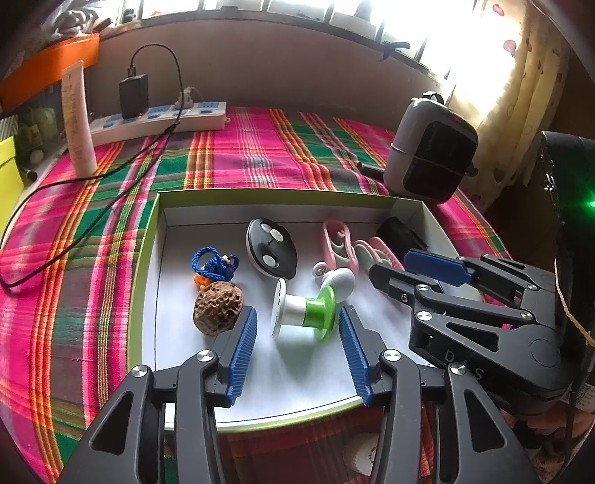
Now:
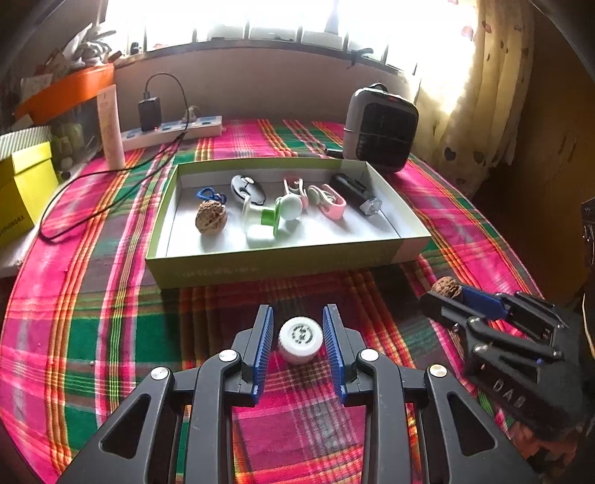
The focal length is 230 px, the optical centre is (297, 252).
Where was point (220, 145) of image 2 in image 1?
[223, 145]
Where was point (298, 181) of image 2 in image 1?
[344, 233]
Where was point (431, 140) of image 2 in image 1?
hidden
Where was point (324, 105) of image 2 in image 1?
[346, 99]
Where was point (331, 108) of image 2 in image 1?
[352, 103]
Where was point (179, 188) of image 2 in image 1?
[163, 227]
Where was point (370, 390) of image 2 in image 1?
on the gripper
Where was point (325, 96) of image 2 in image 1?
[349, 89]
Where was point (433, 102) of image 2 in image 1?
[463, 112]
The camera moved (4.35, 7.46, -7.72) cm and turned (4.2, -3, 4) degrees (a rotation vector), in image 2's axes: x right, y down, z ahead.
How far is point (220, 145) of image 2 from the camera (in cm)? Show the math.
Same point in image 1: (223, 145)
Lens distortion: too large to triangulate
Depth by eye ≈ 35.1 cm
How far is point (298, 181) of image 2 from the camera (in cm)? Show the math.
Same point in image 1: (344, 233)
Lens distortion: small
Without the rotation = (344, 233) rotated by (-4.2, 3, -4) degrees = (356, 246)
Shift in y = 246 − 181 = 65 px
Pixels from centre = 246 − 252 = -6 px
Depth = (focal length × move down − pixels from centre × move ahead) / shift = (230 × 7.46 − (-6) × (-7.72)) / 65 = (1715.8 − 46.32) / 65 = 1669.48 / 65 = 25.7 cm
